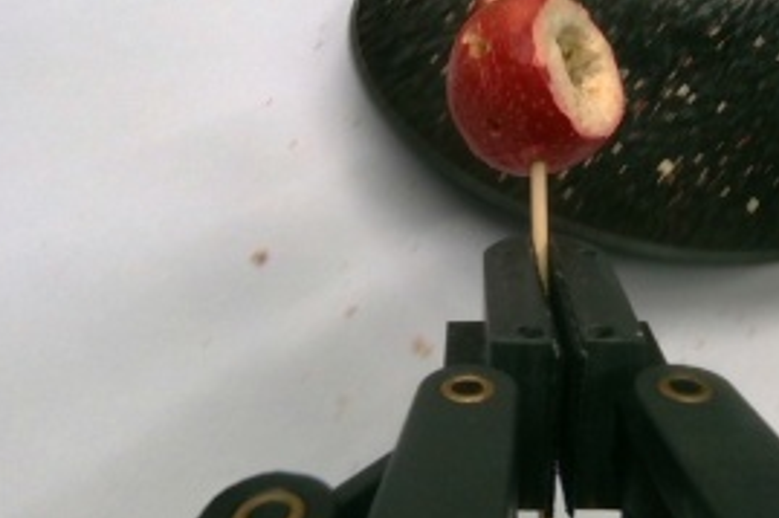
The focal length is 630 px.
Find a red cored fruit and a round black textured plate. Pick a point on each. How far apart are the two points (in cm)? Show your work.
Red cored fruit: pixel (537, 91), depth ~ 8.4 cm
Round black textured plate: pixel (765, 157), depth ~ 21.3 cm
Difference across the image ~ 9.1 cm
Depth difference = 21.3 - 8.4 = 12.9 cm
Distance = sqrt(difference across the image**2 + depth difference**2) = sqrt(9.1**2 + 12.9**2) = 15.8 cm
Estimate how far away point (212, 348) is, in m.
0.161
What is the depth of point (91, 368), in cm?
15.5
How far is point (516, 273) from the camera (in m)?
0.088
